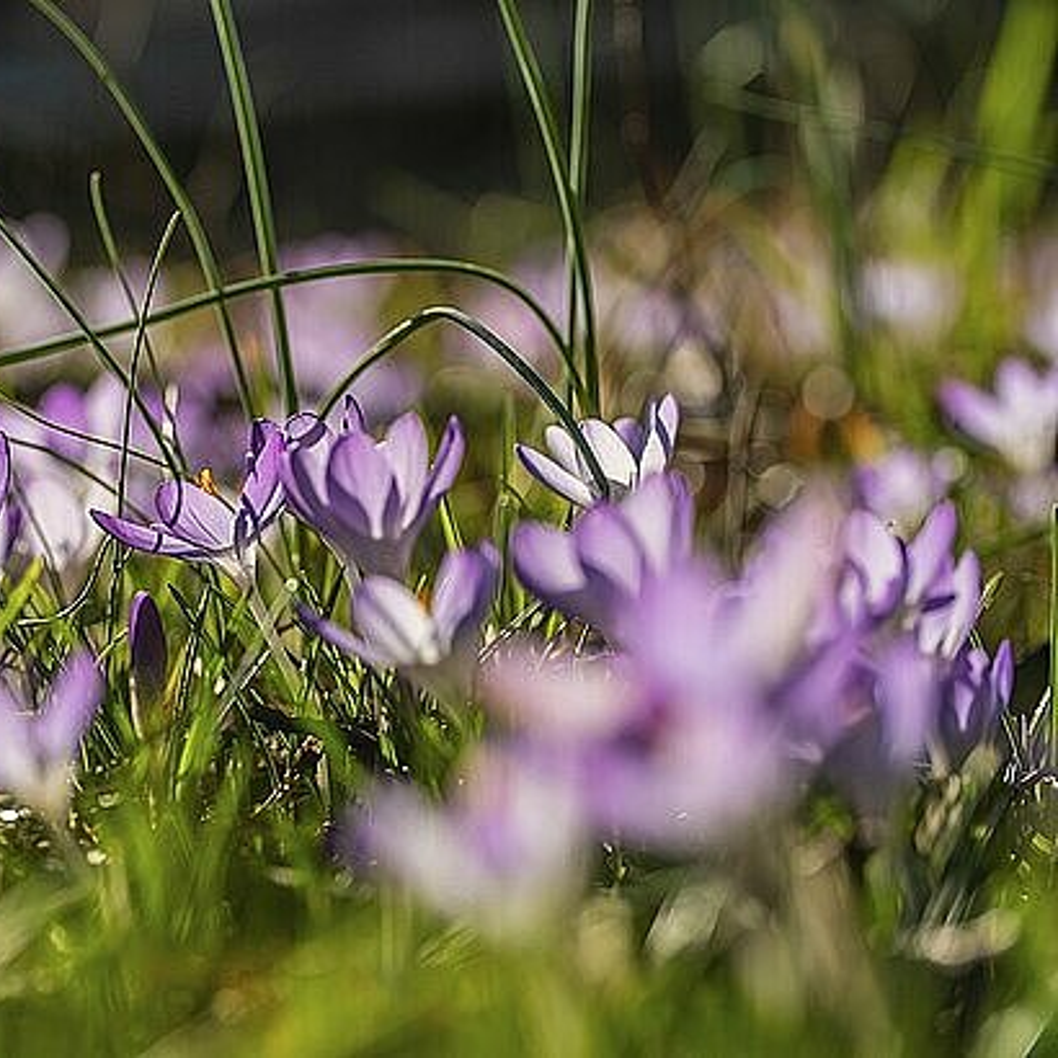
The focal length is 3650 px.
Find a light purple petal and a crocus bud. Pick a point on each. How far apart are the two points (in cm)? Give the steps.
Light purple petal: at (145, 538), depth ≈ 83.4 cm
Crocus bud: at (145, 654), depth ≈ 85.9 cm
Difference in the image plane ≈ 2.7 cm
Depth difference = 85.9 − 83.4 = 2.5 cm
Total distance = √(difference in the image plane² + depth difference²) = √(2.7² + 2.5²) = 3.7 cm
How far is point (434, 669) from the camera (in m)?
0.79
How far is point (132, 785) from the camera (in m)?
0.83
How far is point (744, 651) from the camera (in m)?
0.67
